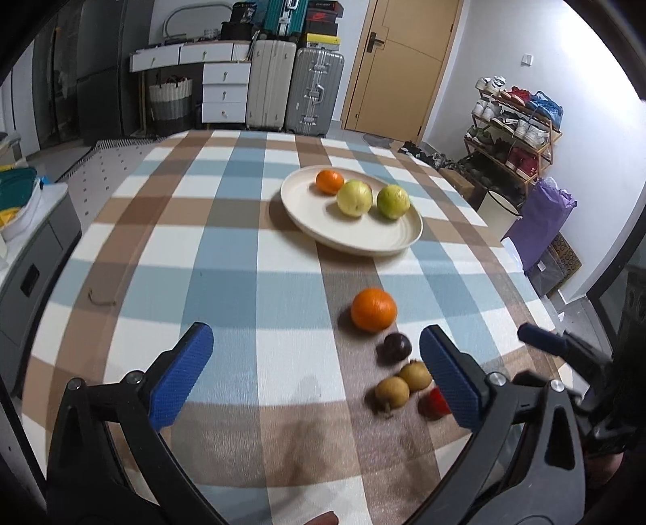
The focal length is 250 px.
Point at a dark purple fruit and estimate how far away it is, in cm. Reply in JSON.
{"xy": [395, 349], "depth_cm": 18.6}
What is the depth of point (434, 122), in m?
2.214
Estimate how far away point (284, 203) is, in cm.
28.5
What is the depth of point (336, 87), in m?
1.522
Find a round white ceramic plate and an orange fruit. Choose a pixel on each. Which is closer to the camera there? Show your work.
Round white ceramic plate: at (371, 234), depth ≈ 31.7 cm
Orange fruit: at (373, 310), depth ≈ 19.6 cm
Depths: 19.6 < 31.7
Closer to the camera: orange fruit
